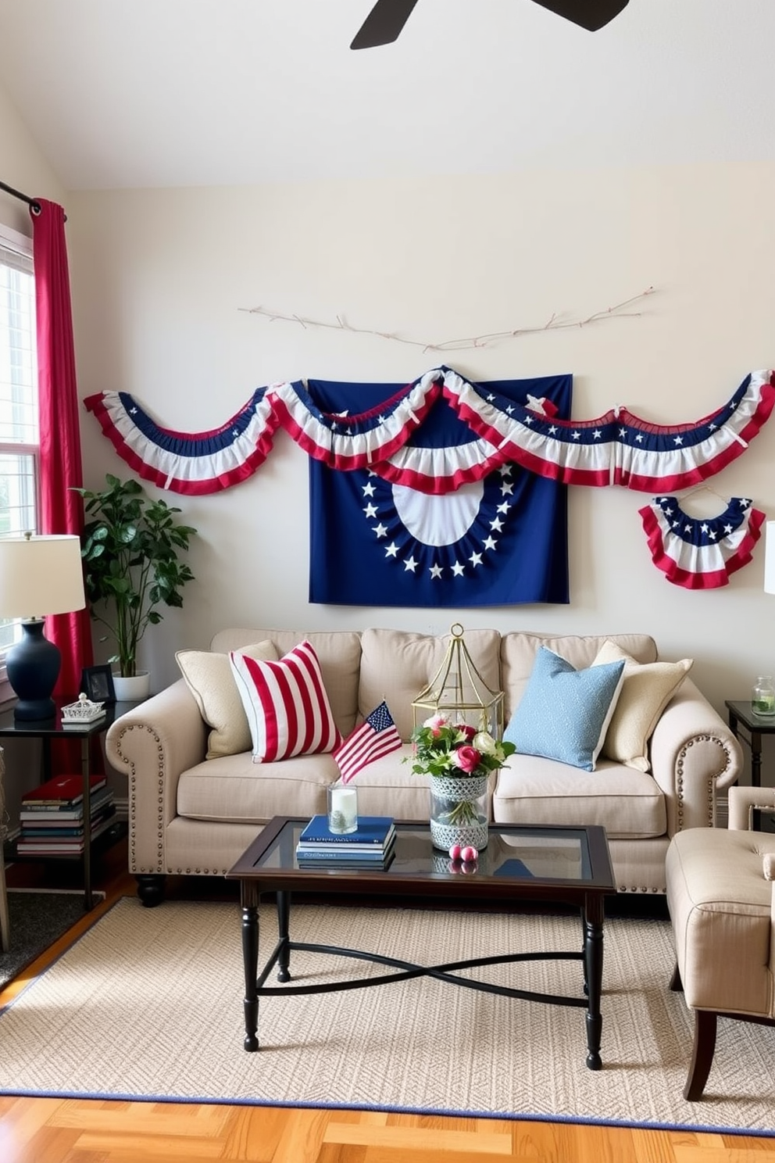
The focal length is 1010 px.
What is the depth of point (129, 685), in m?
4.152
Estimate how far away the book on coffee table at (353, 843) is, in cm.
265.6
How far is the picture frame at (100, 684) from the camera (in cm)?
387.5
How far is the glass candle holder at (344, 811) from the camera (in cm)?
269.3
